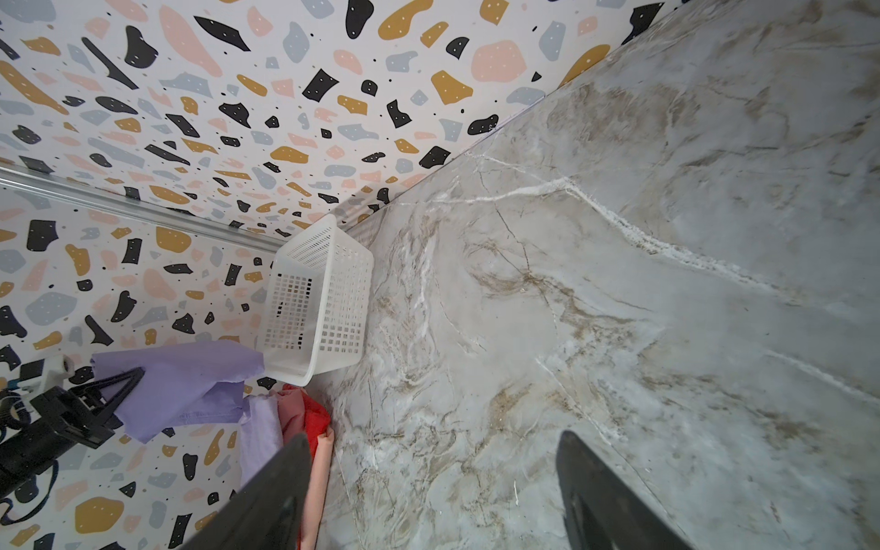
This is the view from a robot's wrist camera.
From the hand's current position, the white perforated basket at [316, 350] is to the left.
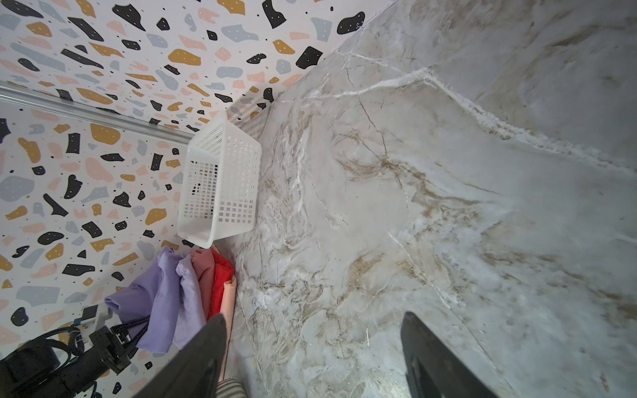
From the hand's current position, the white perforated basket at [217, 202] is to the left.
